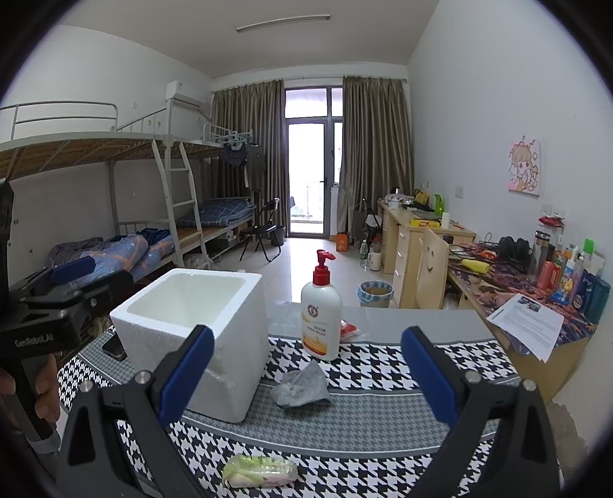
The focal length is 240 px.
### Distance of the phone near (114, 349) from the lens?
approximately 0.34 m

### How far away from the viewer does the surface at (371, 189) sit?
approximately 3.32 m

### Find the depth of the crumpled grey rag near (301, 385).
approximately 0.30 m

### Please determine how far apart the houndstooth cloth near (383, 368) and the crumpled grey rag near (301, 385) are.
approximately 0.15 m

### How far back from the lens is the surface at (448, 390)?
approximately 0.06 m

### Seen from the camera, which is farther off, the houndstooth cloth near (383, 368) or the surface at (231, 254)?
the surface at (231, 254)

